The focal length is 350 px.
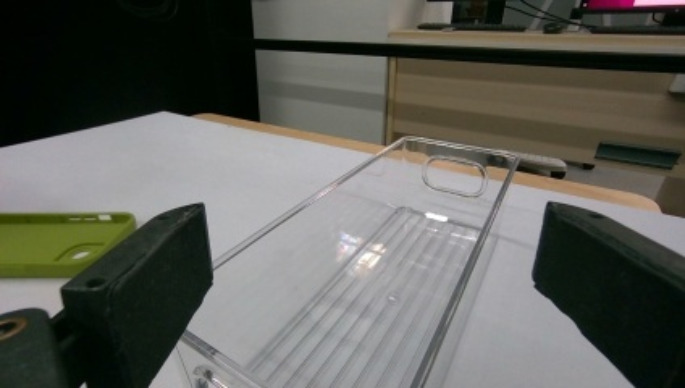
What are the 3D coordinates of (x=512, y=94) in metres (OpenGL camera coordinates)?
(0.631, 0.364, -1.287)

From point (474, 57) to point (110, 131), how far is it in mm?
927

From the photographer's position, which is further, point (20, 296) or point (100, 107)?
point (100, 107)

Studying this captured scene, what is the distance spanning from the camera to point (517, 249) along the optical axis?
285 millimetres

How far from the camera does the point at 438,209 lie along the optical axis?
0.326 metres

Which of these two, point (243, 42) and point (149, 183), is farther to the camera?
point (243, 42)

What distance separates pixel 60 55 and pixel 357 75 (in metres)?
1.082

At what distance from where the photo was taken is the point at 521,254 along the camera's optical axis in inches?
10.97

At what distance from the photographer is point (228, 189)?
0.385 metres

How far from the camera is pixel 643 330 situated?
65 millimetres

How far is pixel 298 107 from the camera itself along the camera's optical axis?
5.896ft

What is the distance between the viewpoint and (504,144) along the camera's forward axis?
1371mm

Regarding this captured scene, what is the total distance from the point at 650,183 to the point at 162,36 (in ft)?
7.747

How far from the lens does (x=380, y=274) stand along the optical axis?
0.256 metres

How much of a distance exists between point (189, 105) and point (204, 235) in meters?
1.683

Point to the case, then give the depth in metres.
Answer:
[57, 238], 0.295 metres

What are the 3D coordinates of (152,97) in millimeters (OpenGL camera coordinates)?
(-782, 395, -1442)

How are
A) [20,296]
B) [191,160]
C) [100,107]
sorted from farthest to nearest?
[100,107], [191,160], [20,296]
